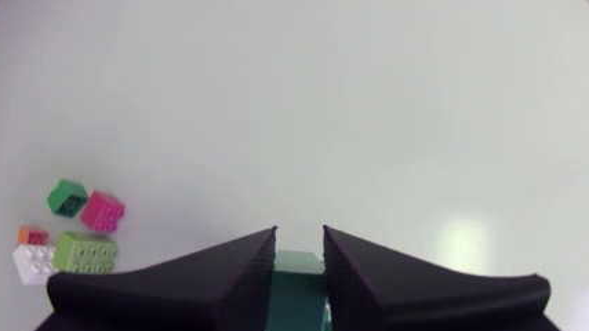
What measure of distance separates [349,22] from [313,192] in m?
0.177

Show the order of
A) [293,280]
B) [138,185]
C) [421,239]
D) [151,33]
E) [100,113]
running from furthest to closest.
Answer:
[151,33], [100,113], [138,185], [421,239], [293,280]

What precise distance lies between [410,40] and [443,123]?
0.094 meters

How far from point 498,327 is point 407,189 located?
8.44 inches

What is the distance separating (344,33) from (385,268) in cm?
27.2

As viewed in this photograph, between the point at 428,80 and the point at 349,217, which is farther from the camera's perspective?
the point at 428,80

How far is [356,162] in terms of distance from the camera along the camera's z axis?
0.258 m

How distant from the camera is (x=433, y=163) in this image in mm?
255

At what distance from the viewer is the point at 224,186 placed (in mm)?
259

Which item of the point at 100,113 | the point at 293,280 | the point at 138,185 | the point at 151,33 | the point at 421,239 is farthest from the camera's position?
the point at 151,33

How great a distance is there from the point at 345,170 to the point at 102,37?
32.5cm

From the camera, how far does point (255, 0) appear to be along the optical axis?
30.7 cm

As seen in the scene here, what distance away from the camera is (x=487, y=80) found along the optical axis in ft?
0.893

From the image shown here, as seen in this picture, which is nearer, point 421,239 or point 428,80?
point 421,239

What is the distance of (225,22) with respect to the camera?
30.2 cm

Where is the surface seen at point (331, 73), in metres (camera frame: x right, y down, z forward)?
(0.034, -0.084, 0.280)

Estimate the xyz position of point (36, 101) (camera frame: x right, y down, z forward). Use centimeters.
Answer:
(-33.3, -7.8, 29.6)

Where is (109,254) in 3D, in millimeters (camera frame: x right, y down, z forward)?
(-163, 80, 235)

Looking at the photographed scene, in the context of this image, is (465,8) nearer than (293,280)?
No

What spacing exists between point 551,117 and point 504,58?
0.283ft

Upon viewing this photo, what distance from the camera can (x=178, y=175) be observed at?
0.864 ft

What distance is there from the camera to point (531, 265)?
0.226m

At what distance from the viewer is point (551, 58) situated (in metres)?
0.277
